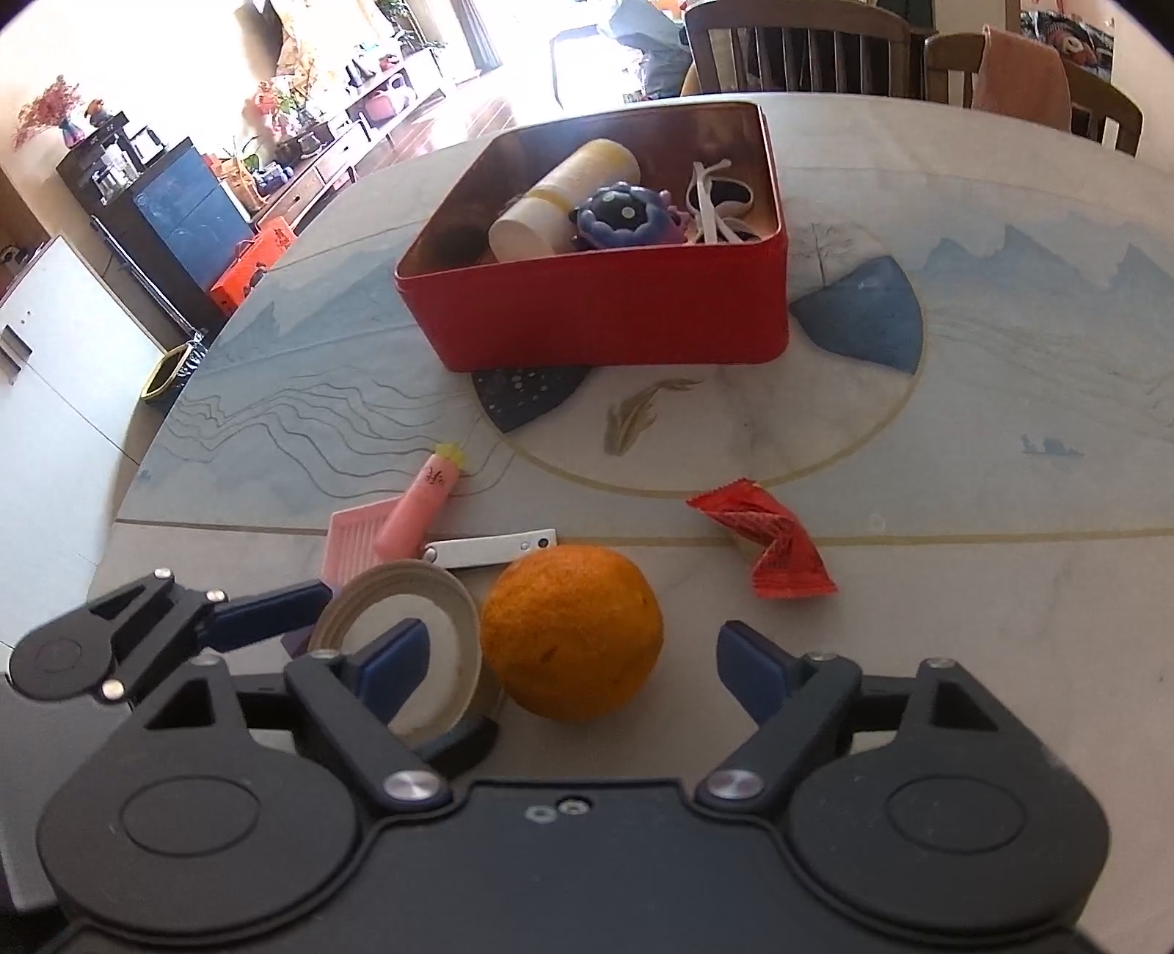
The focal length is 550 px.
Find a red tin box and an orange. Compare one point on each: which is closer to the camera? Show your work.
Red tin box: at (662, 303), depth ≈ 21.1 cm
Orange: at (572, 627), depth ≈ 13.6 cm
Compare the depths: 13.6 < 21.1
Closer to the camera: orange
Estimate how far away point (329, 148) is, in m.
2.252
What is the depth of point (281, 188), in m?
2.033
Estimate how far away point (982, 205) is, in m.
0.250
